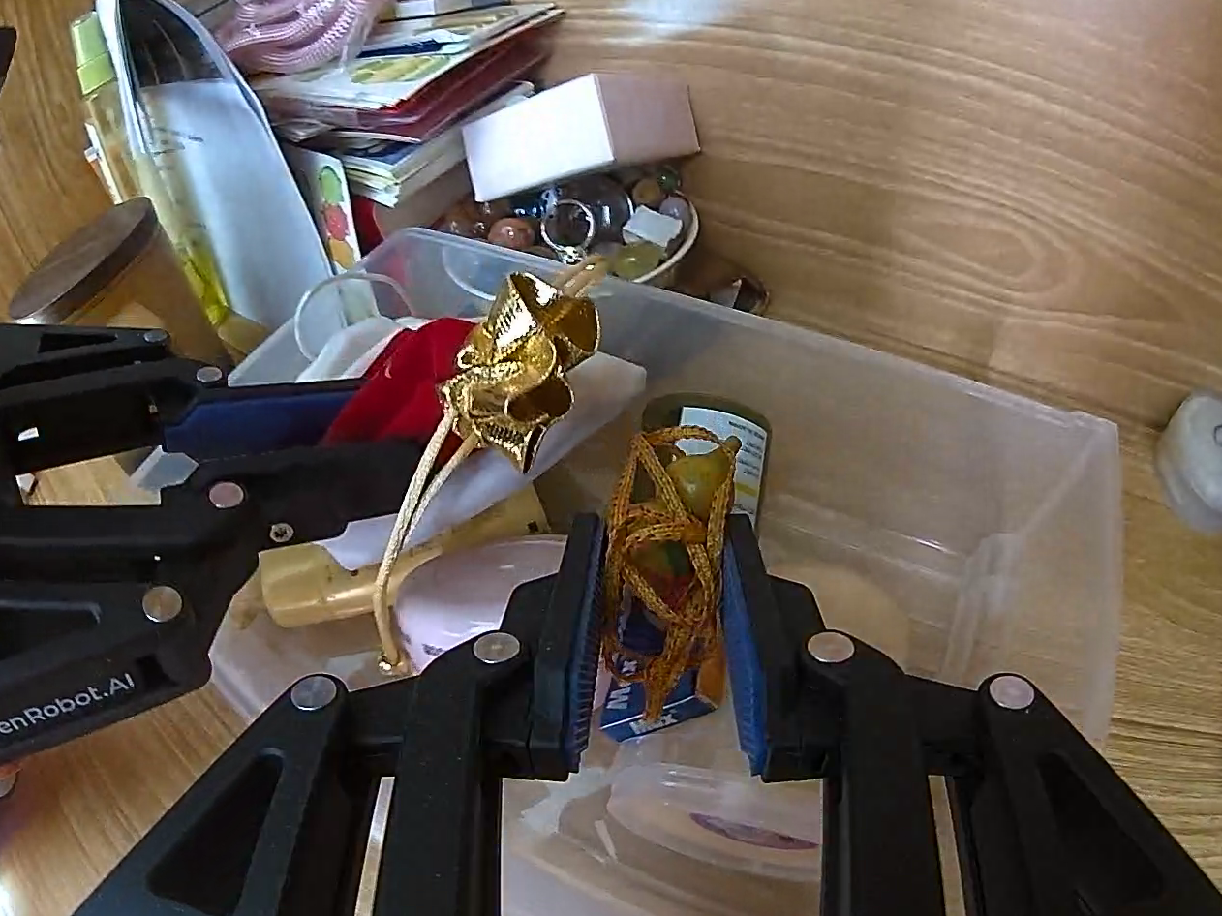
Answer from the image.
The actual distance between the gold bow located at [505, 397] and the white eraser-like block located at [592, 122] is close to 120 mm.
End to end, the gold bow located at [505, 397] spans about 38 mm.
Of the gold bow located at [505, 397] and the white eraser-like block located at [592, 122], the one in front from the camera's view is the gold bow.
